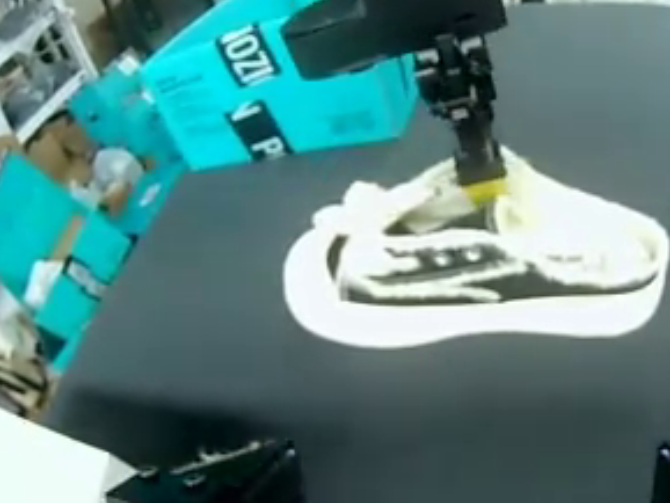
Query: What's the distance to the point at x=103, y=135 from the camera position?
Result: Looks like 1.982 metres.
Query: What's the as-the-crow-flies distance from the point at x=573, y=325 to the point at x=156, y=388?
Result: Around 0.331 metres.
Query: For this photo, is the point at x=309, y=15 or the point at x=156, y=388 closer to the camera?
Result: The point at x=309, y=15 is the nearer one.
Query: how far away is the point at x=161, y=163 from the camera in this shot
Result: Close to 2.028 metres.
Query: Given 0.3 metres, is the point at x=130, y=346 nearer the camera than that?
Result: no
